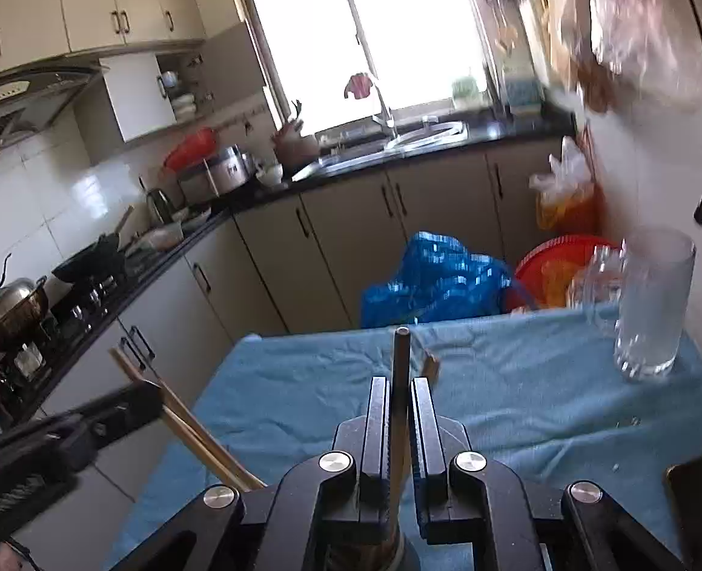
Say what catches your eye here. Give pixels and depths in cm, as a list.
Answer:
- sink counter (430, 140): 136.2 cm

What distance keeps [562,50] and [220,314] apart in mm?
1476

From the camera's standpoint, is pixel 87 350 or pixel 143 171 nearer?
pixel 87 350

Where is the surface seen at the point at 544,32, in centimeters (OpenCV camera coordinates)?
(64.8, -90.5, 95.4)

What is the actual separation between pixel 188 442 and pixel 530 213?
4.465ft

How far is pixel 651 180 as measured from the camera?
1.850 feet

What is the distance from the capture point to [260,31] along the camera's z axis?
5.509 feet

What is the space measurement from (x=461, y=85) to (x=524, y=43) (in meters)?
0.395

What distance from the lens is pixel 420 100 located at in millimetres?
1699

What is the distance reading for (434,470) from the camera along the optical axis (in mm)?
74

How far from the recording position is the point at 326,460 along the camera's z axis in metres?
0.078

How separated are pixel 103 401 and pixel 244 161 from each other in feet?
5.569

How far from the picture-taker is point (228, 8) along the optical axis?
5.078 ft

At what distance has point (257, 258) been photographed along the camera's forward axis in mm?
1698

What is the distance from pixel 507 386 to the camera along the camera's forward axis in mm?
386

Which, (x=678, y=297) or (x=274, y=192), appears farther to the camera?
(x=274, y=192)

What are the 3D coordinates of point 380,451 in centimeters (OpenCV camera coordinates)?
(0.6, 3.9, 8.2)
